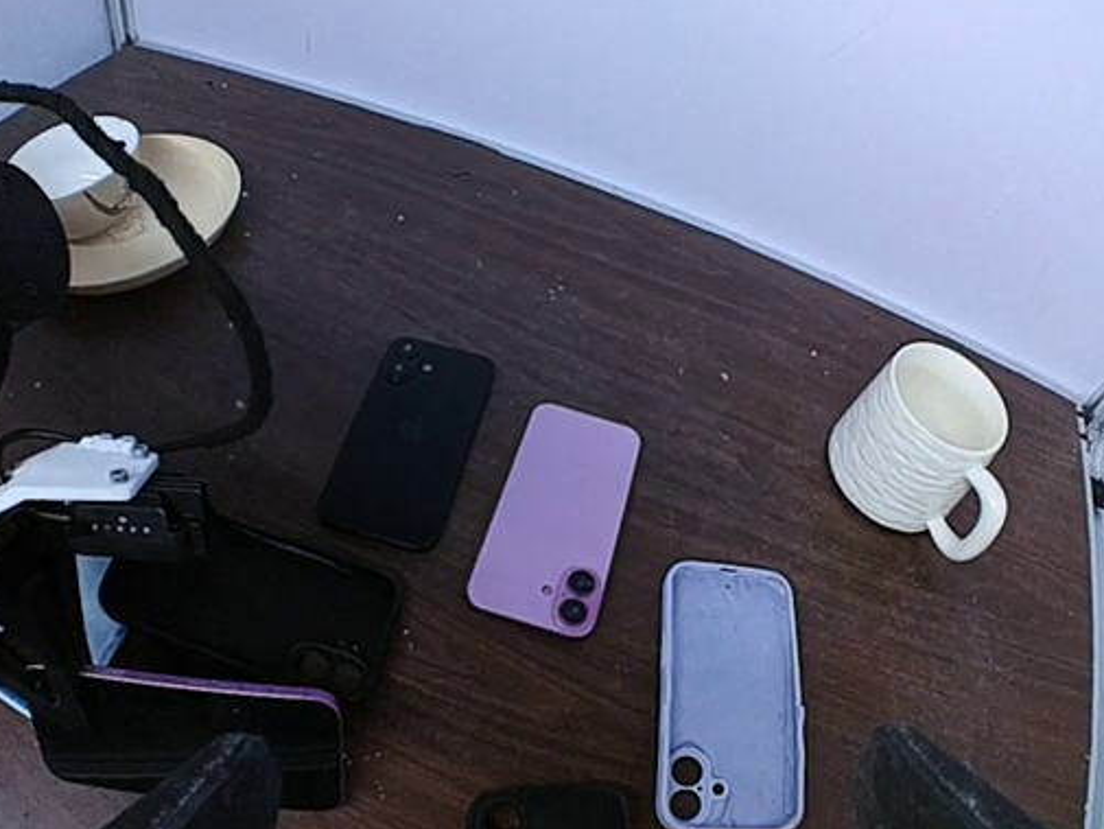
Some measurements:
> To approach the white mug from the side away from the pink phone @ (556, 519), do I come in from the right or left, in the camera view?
right
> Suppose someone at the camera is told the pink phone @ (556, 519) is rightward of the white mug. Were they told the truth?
no
